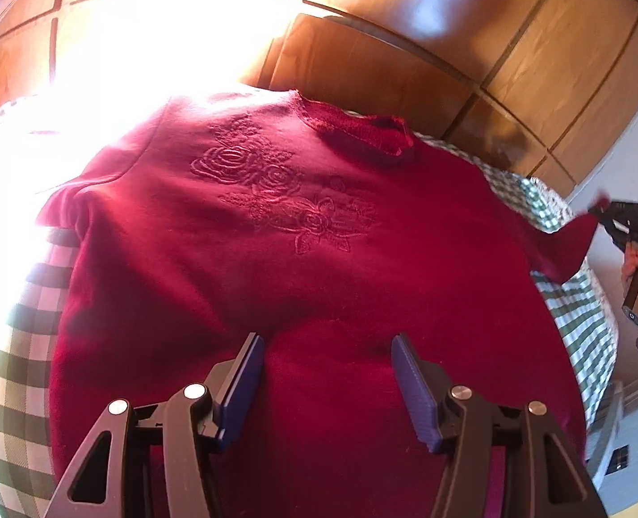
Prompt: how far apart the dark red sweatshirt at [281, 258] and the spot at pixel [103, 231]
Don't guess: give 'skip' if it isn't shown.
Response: 9.2 cm

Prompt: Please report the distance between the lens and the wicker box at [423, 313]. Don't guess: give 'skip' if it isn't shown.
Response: skip

